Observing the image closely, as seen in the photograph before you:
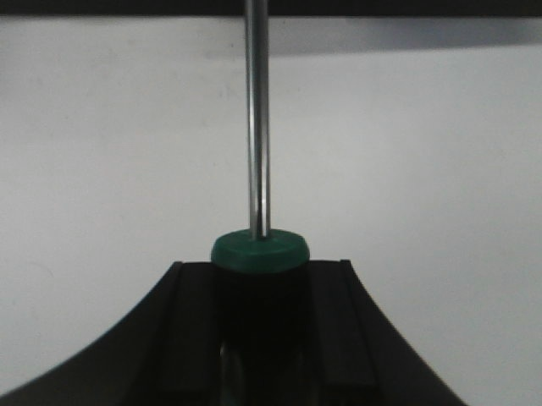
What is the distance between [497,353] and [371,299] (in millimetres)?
411

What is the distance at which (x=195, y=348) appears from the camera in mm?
73

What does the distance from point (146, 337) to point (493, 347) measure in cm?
44.6

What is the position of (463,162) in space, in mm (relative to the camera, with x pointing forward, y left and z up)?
(523, -250, 26)

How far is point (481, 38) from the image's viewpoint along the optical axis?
0.645m

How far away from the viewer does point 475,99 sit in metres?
0.581

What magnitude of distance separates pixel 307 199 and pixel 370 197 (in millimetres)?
74

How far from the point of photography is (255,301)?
0.093 meters

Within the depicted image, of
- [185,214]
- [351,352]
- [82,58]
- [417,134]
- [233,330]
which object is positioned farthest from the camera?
[417,134]

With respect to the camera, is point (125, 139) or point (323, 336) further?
point (125, 139)

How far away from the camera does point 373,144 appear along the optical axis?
1.660ft

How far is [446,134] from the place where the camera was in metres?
0.538

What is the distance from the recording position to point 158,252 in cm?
38.9

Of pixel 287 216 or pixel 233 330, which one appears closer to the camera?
pixel 233 330

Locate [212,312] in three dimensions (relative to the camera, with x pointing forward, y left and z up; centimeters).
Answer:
(8.3, 1.0, -2.6)

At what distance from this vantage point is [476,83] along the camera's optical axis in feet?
1.957

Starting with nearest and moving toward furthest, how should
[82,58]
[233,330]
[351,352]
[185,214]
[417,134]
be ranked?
[351,352], [233,330], [185,214], [82,58], [417,134]

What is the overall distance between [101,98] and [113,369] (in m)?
0.430

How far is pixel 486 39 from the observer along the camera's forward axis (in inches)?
25.45

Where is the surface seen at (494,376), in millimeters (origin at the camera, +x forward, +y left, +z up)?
(403, -223, -185)

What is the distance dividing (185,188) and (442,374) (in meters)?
0.303

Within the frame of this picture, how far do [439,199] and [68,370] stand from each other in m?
0.485

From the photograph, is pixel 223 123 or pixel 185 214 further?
pixel 223 123
